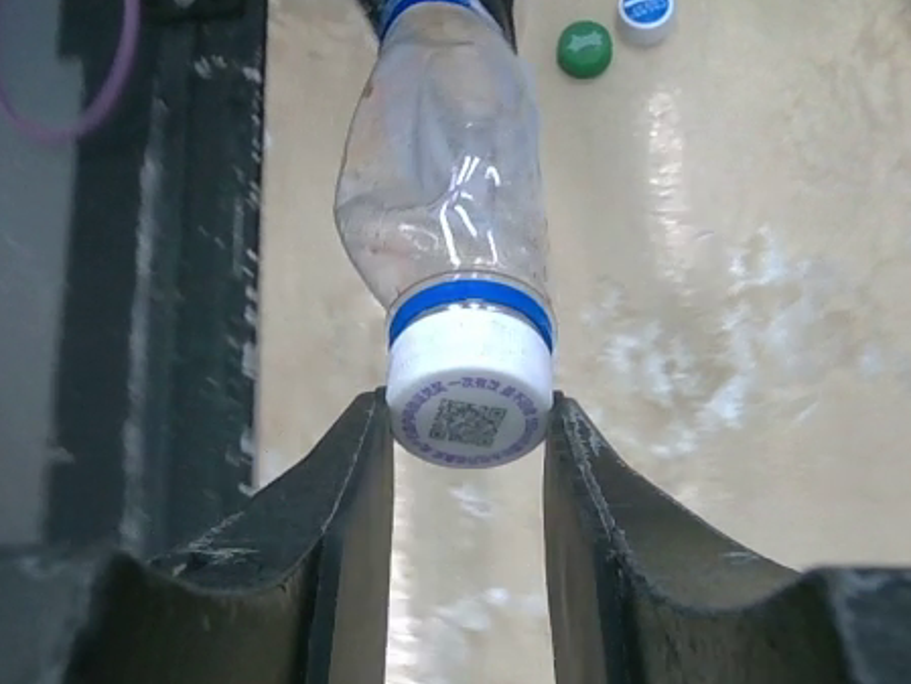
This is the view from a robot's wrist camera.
What's the grasp width for the green cap? A rough figure will do.
Roughly 3 centimetres.
